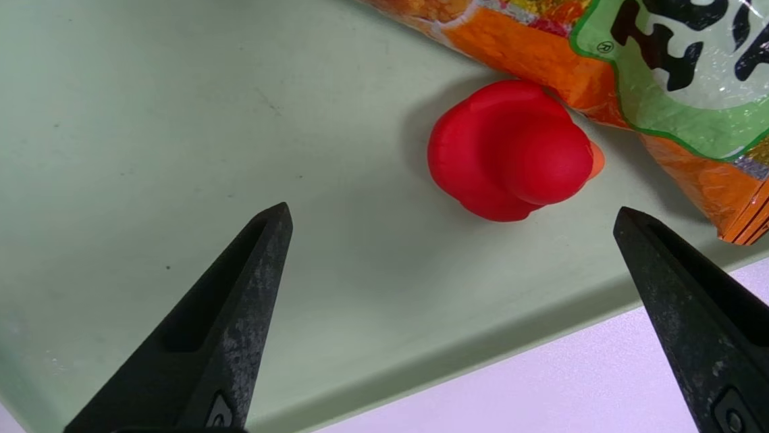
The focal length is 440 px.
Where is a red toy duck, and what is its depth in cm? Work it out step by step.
Position in the image: (510, 152)
Endpoints: (456, 199), (564, 107)
Size in the image = √((564 - 456)² + (199 - 107)²) = 142 px
True size ≈ 4.4 cm
Depth = focal length · true size / size in the image = 440 · 4.4 / 142 = 13.6 cm
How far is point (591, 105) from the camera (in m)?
0.14
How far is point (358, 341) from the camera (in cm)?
18.3
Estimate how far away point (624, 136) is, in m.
0.16
